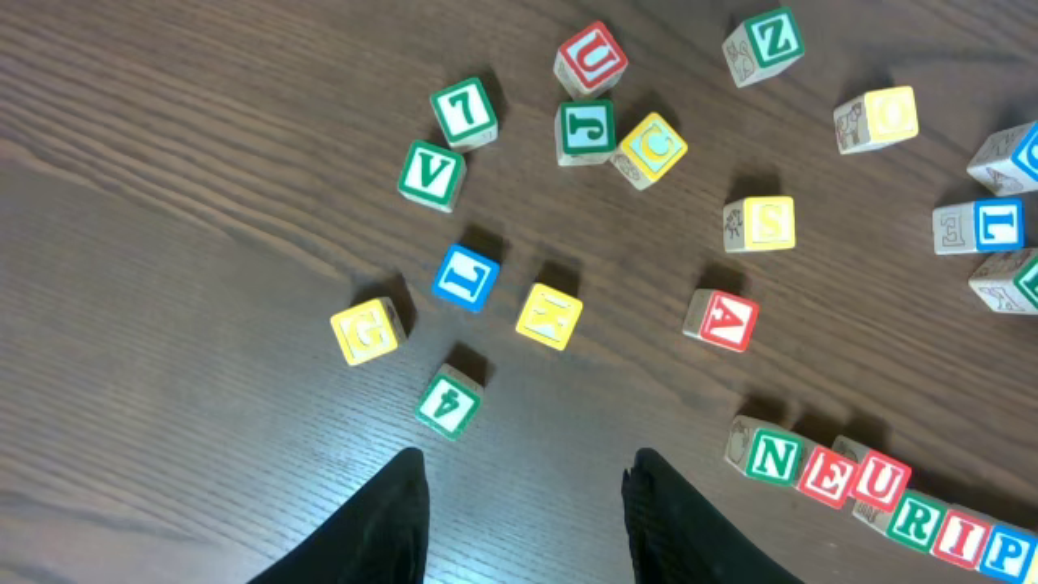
(1) Width of the yellow cube located at (553,309) please. In inches, please. Number only.
Solution: 1.2
(2) Hey, how wide's the red-faced cube located at (831,471)? In inches, please. Number only.
Solution: 1.1
(3) How far is the yellow cube located at (553,309) from where the picture was taken? In inches, please. Number only.
Solution: 11.8
(4) What distance is there between the yellow cube located at (553,309) and the red-faced cube located at (831,471)? In inches, please. Number only.
Solution: 7.5
